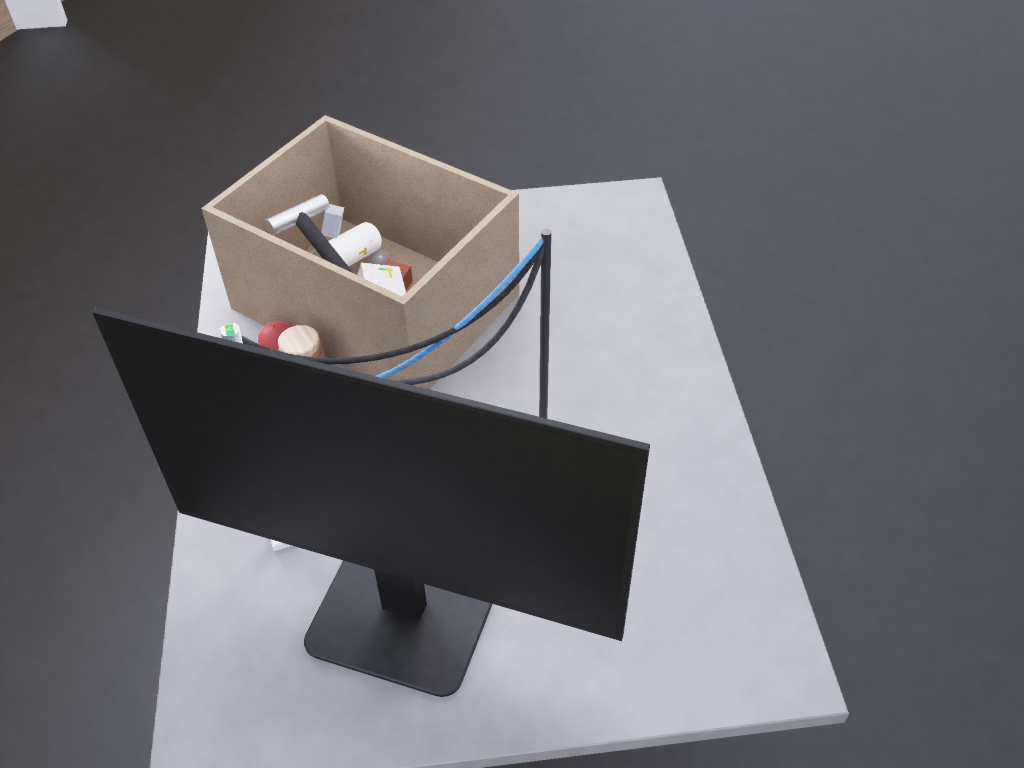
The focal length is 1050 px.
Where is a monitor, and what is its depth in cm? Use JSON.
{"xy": [390, 495], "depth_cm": 117.7}
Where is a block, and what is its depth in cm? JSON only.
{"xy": [332, 221], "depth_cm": 175.2}
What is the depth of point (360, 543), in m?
1.280
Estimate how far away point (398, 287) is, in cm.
173.7
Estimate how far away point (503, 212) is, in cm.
164.9
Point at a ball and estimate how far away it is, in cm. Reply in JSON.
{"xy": [379, 257], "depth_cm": 184.1}
